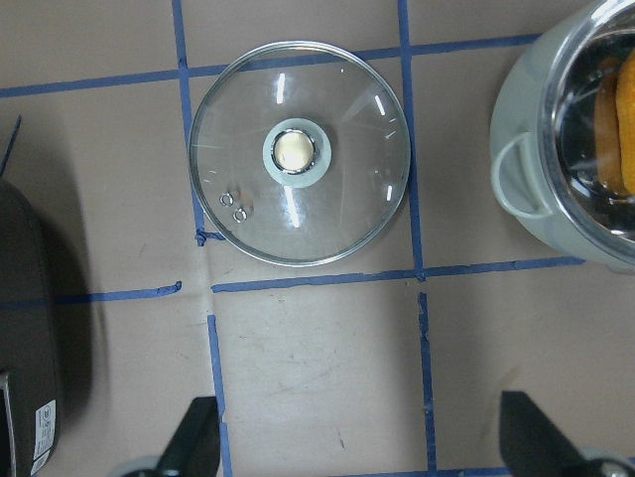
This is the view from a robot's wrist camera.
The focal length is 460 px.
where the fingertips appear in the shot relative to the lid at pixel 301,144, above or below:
below
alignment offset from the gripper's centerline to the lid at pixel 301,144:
3.1 cm left, 11.9 cm up
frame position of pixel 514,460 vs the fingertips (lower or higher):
lower
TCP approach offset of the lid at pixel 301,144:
29.2 cm
